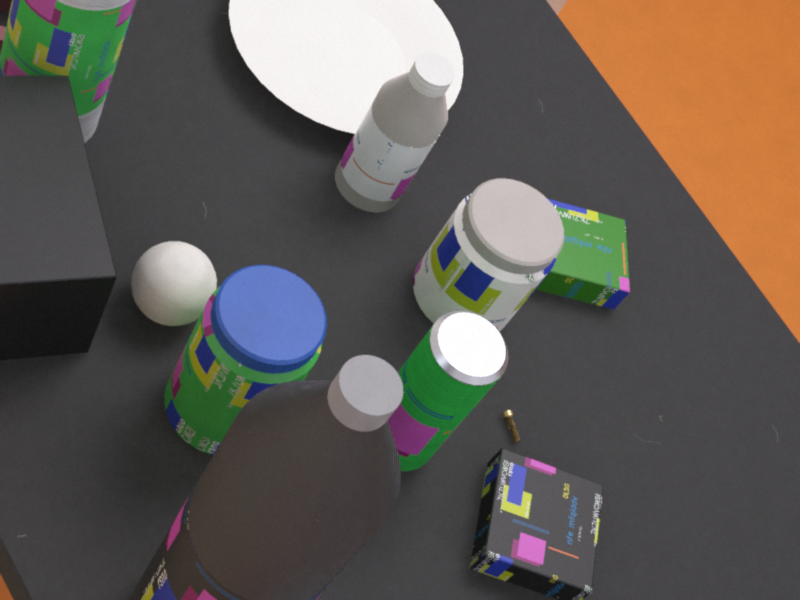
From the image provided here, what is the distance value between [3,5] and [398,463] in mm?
554

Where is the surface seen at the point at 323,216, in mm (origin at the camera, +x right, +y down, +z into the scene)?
(-57, -63, 1074)

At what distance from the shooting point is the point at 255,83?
1119 mm

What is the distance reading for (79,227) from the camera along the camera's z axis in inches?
34.47

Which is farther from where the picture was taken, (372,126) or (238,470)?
(372,126)

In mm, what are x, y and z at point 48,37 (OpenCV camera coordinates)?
(-225, -168, 919)

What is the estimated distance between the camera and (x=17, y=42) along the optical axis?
0.940m

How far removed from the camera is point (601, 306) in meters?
1.127

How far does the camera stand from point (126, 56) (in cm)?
108.6

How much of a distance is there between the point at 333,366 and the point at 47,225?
0.235 m

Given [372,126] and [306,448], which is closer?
[306,448]

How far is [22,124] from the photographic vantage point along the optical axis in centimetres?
90.0

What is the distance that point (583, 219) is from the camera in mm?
1131

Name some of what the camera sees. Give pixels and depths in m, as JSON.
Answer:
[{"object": "jar", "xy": [490, 253], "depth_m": 0.979}, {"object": "can", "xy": [445, 383], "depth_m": 0.883}]

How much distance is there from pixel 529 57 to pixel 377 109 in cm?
27.1

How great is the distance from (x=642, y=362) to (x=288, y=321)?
363 millimetres

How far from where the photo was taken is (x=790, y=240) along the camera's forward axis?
98.09 inches

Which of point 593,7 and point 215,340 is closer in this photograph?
point 215,340
